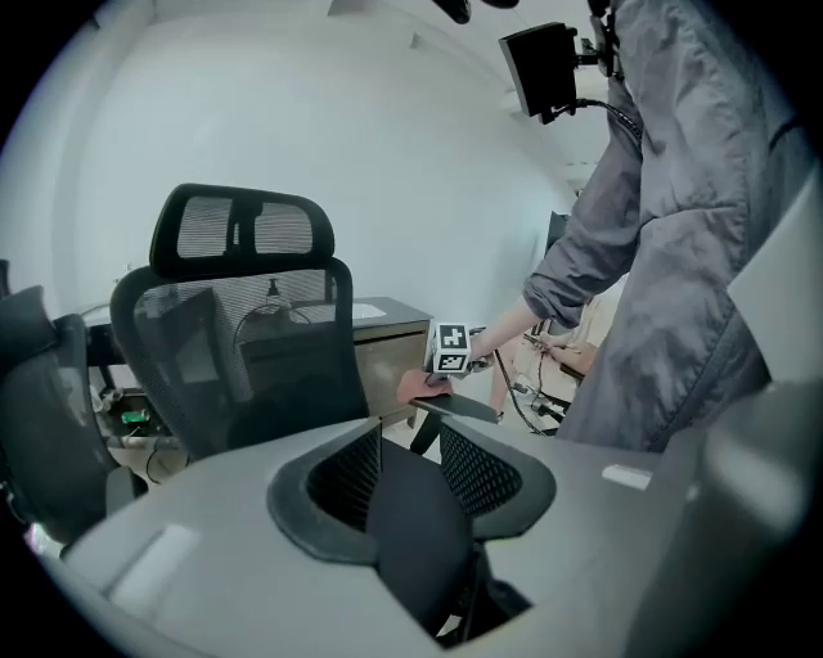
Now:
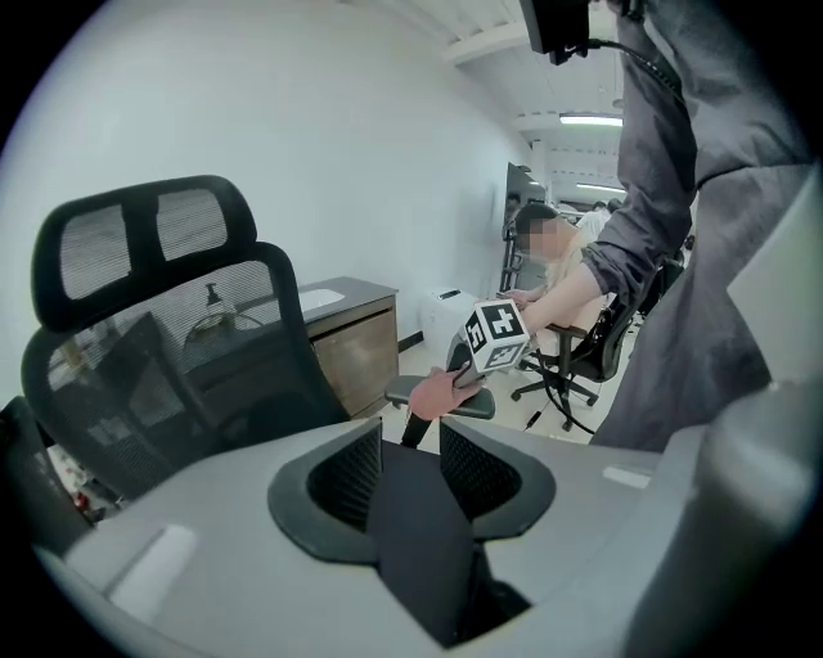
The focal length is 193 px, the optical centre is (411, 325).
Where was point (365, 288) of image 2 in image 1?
[404, 310]
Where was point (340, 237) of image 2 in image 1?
[389, 262]
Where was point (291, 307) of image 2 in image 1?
[344, 313]
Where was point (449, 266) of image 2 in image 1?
[484, 305]
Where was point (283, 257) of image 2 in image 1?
[347, 273]
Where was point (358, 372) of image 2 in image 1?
[383, 382]
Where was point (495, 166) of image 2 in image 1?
[540, 215]
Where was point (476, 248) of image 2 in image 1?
[512, 290]
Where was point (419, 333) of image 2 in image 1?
hidden
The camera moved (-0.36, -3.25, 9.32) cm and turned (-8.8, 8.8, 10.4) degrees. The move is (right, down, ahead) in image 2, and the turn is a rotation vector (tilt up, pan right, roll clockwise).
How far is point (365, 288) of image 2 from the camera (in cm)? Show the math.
Match in image 1: (404, 310)
Lens distortion: small
Corrected for the turn = (404, 310) rotated by (8.8, -8.8, -10.4) degrees = (368, 283)
Disparity in y = 283 - 288 = -5 px, too small to triangulate
Estimated depth ~ 88.4 cm
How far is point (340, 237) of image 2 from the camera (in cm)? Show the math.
Match in image 1: (389, 262)
Lens distortion: small
Corrected for the turn = (389, 262) rotated by (8.8, -8.8, -10.4) degrees = (341, 233)
Disparity in y = 233 - 237 = -4 px, too small to triangulate
Estimated depth ~ 107.0 cm
